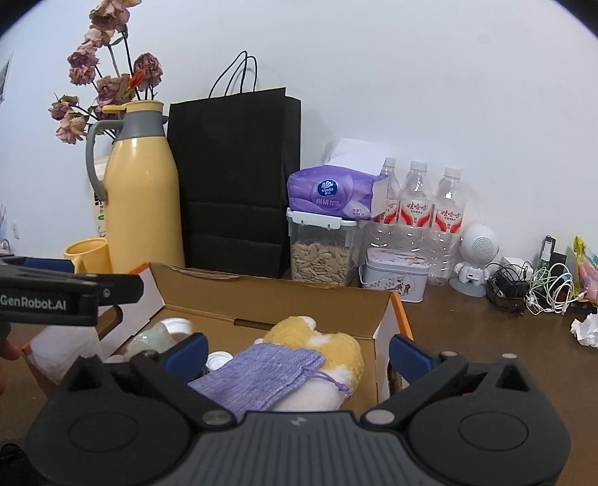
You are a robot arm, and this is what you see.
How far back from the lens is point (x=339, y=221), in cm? 40 centimeters
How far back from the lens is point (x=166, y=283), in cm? 36 centimeters
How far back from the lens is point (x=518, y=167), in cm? 41 centimeters
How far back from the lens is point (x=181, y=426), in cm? 5 centimeters
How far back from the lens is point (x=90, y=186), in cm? 67 centimeters
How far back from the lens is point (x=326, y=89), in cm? 46 centimeters
